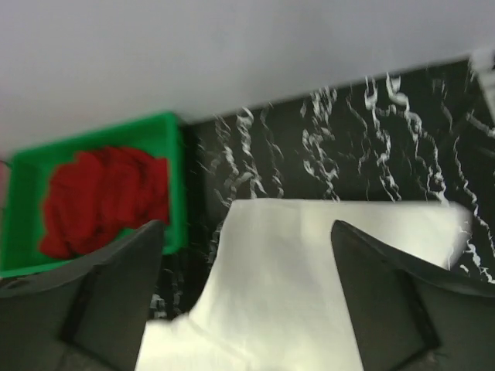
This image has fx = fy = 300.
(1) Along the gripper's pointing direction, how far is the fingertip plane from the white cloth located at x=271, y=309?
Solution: 69 millimetres
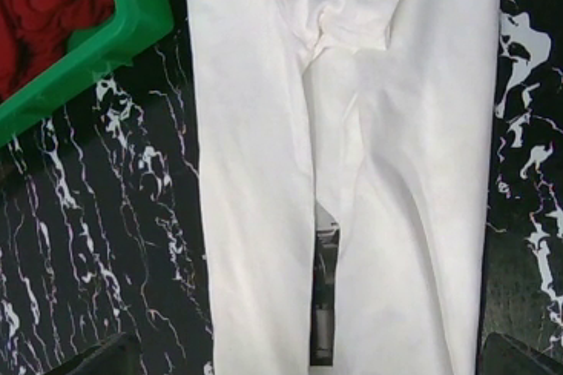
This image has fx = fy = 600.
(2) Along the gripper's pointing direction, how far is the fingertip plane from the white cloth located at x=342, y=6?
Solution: 294 millimetres
